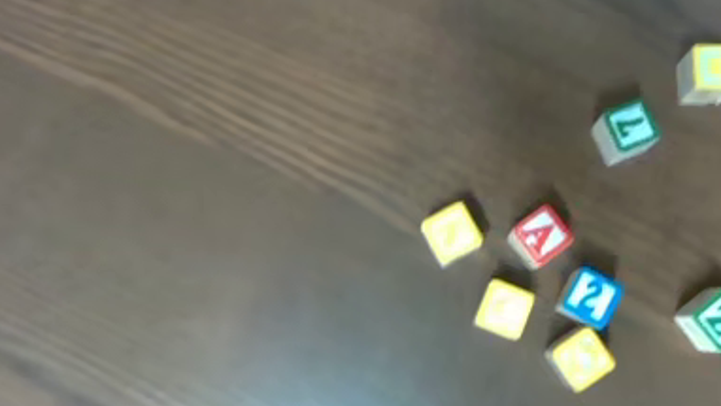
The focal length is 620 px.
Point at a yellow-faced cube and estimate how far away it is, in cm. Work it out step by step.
Pixel: (582, 359)
Edges: (565, 336), (596, 382)
Size in the image = √((596 - 565)² + (382 - 336)²) = 55 px
Actual size ≈ 3.3 cm
Depth = focal length × actual size / size in the image = 620 × 3.3 / 55 = 37.2 cm
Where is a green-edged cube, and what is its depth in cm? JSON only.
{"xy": [716, 323], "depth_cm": 38.2}
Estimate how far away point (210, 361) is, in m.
0.411
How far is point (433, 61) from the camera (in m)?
0.440
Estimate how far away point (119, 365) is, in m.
0.411
